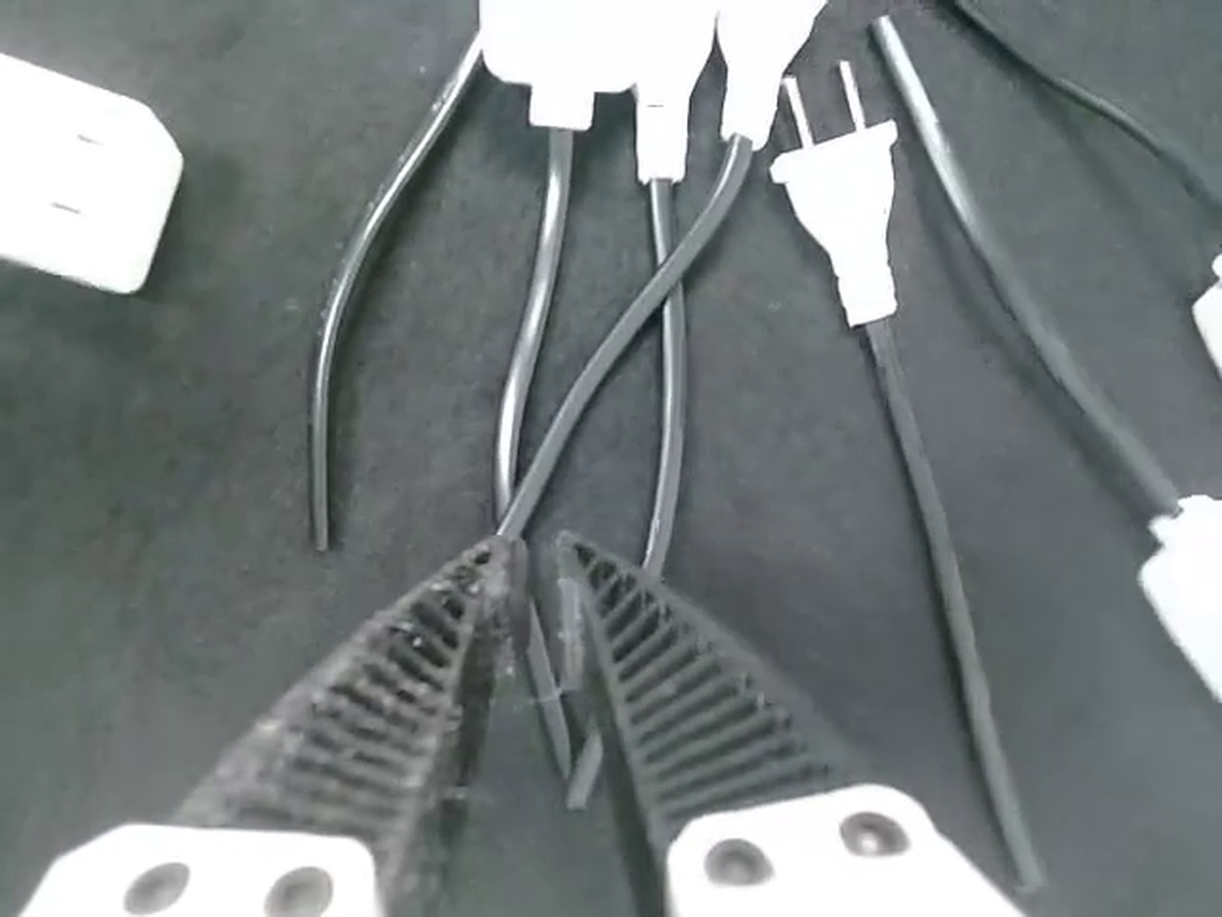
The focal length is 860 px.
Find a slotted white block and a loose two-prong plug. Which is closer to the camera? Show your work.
Slotted white block: at (77, 170), depth ≈ 14.0 cm
Loose two-prong plug: at (844, 191), depth ≈ 18.0 cm
Comparison: 14.0 < 18.0
Closer to the camera: slotted white block
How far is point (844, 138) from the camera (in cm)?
17.9
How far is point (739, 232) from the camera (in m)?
0.18
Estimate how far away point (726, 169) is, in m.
0.18
